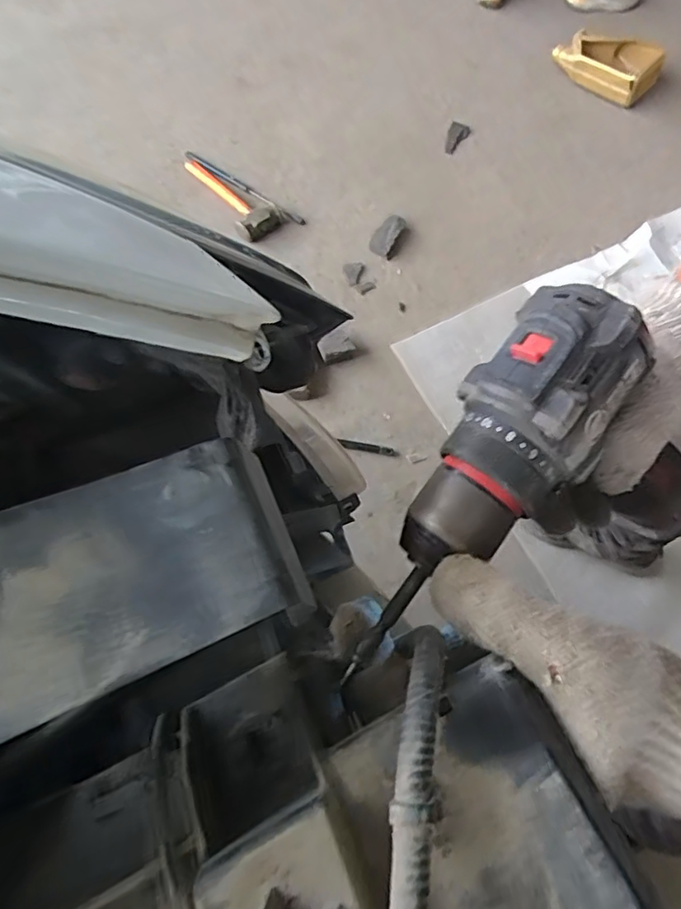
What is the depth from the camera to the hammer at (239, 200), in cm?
144.4
